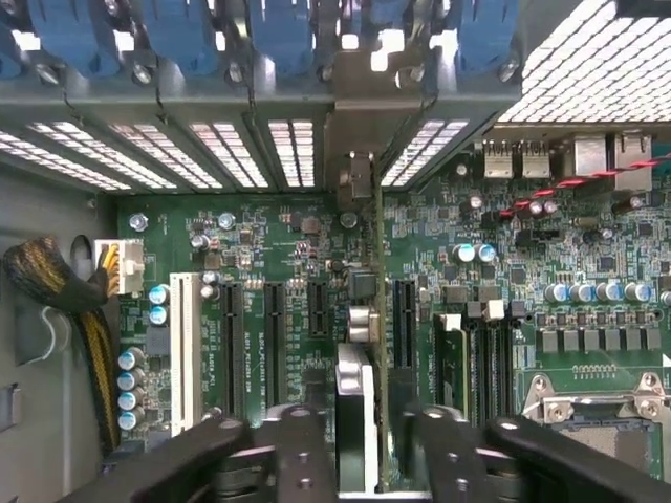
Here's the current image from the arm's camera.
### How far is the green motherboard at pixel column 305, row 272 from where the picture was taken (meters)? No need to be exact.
0.20 m, roughly.

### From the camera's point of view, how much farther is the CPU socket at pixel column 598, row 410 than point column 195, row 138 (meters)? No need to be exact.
Something like 0.08 m.

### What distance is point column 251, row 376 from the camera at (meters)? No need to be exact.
It's 0.20 m away.

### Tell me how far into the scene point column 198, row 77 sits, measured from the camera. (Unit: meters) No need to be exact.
0.09 m.

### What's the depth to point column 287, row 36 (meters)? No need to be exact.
It's about 0.08 m away.

